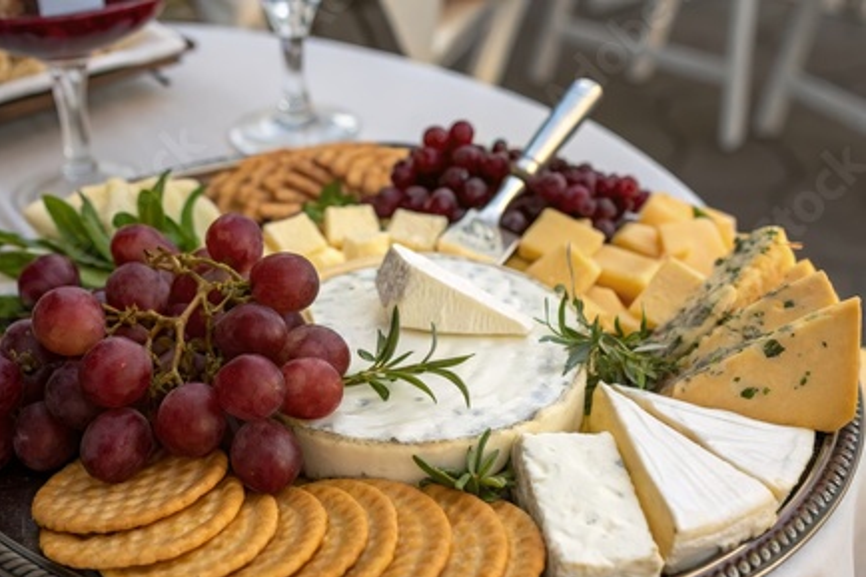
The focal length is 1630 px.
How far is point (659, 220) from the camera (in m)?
0.850
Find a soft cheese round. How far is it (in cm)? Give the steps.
Location: (447, 420)
Endpoints: (292, 422), (565, 352)
Apparent size = √((565 − 292)² + (422 − 352)²) = 282 px
True size ≈ 11.7 cm
Depth = focal length × true size / apparent size = 1630 × 11.7 / 282 = 67.6 cm
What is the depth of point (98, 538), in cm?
62.2
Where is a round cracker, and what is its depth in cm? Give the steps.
Location: (150, 534)
Endpoints: (52, 560), (240, 506)
Apparent size = √((240 − 52)² + (560 − 506)²) = 196 px
True size ≈ 7.3 cm
Depth = focal length × true size / apparent size = 1630 × 7.3 / 196 = 60.7 cm
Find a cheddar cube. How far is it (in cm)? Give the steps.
Location: (557, 236)
Endpoints: (519, 240), (603, 234)
Apparent size = √((603 − 519)² + (240 − 234)²) = 84 px
True size ≈ 4.2 cm
Depth = focal length × true size / apparent size = 1630 × 4.2 / 84 = 81.5 cm
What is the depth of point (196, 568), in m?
0.598
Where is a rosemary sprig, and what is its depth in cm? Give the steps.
Location: (607, 350)
Endpoints: (543, 322), (661, 376)
Apparent size = √((661 − 543)² + (376 − 322)²) = 130 px
True size ≈ 5.6 cm
Depth = focal length × true size / apparent size = 1630 × 5.6 / 130 = 70.2 cm
